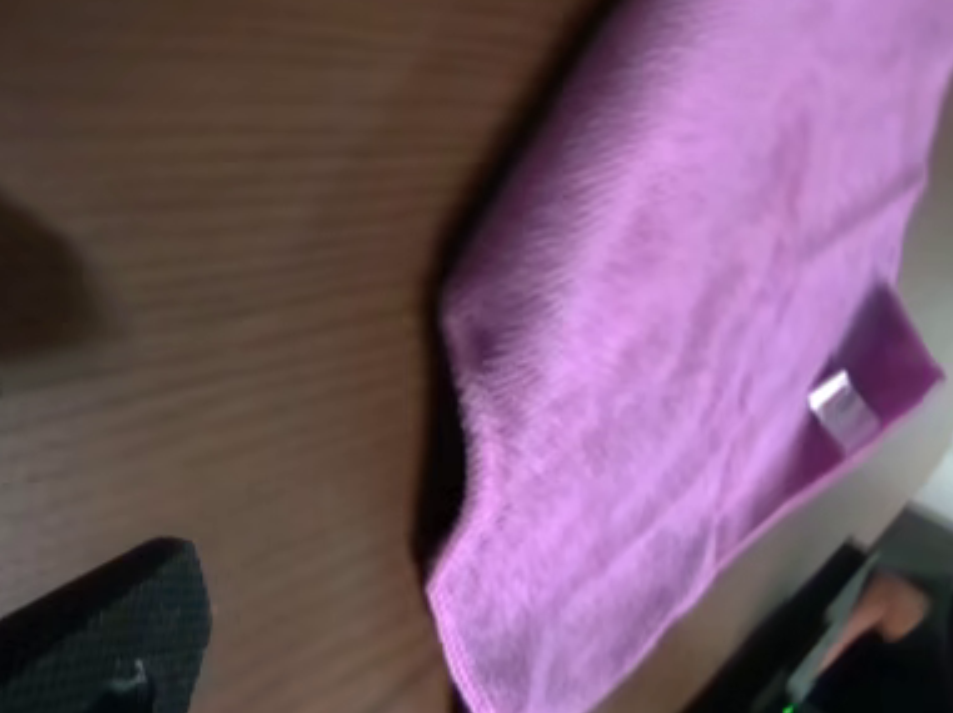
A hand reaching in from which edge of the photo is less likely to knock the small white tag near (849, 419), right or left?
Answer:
Left
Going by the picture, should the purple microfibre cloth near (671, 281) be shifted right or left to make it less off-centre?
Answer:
Left
